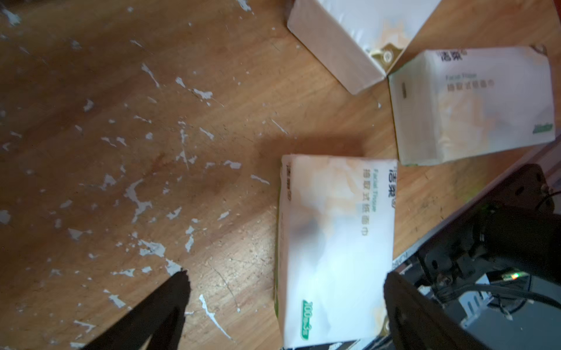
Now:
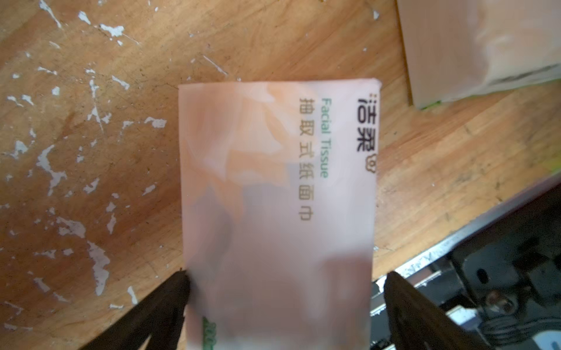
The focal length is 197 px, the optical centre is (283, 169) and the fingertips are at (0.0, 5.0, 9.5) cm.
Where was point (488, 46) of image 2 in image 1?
[443, 147]
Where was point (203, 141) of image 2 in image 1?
[310, 191]
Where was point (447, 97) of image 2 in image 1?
[422, 163]
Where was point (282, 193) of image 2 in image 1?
[353, 220]
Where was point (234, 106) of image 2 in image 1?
[330, 172]
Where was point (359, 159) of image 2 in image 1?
[389, 201]
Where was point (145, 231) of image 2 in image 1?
[218, 248]
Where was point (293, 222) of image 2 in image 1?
[358, 237]
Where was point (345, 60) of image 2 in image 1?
[362, 131]
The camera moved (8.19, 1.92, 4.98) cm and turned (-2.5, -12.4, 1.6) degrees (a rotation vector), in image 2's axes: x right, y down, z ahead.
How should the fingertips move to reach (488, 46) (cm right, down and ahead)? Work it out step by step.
Same point in image 1: (443, 147)
Lens distortion: small
With the camera's turn undone = (443, 147) rotated by (2.5, 12.4, -1.6) degrees = (531, 125)
Parallax in y = 125 − 46 = 79 px
Pixels from centre = 125 − 169 = -44 px
Depth = (focal length × move down − pixels from centre × move ahead) / parallax = (197 × 1.92 − (-44) × 4.98) / 79 = (378.24 − (-219.12)) / 79 = 597.36 / 79 = 7.6 cm
Right of the camera ≈ 7.9 cm
Down from the camera ≈ -4.5 cm
From the fingertips = (right, down, depth) − fingertips = (7.9, -4.5, 7.6) − (0.0, 5.0, 9.5) = (7.9, -9.5, -1.9) cm
Between the fingers? no
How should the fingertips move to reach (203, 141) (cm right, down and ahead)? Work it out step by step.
Same point in image 1: (310, 191)
Lens distortion: small
With the camera's turn undone = (310, 191) rotated by (2.5, 12.4, -1.6) degrees = (356, 182)
Parallax in x = 356 − 203 = 153 px
Pixels from centre = 356 − 283 = 73 px
Depth = (focal length × move right − pixels from centre × move ahead) / parallax = (197 × 8.19 − 73 × 4.98) / 153 = (1613.43 − 363.54) / 153 = 1249.89 / 153 = 8.2 cm
Right of the camera = (x − centre x) × depth / focal length = (203 − 283) × 8.2 / 197 = -3.3 cm
Down from the camera = (y − centre y) × depth / focal length = (141 − 169) × 8.2 / 197 = -1.2 cm
From the fingertips = (right, down, depth) − fingertips = (-3.3, -1.2, 8.2) − (0.0, 5.0, 9.5) = (-3.3, -6.2, -1.3) cm
Between the fingers? no
